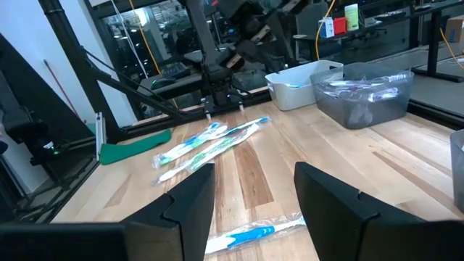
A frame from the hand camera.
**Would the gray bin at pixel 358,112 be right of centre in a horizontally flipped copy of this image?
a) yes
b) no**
b

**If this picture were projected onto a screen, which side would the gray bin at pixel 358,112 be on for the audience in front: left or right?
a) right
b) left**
a

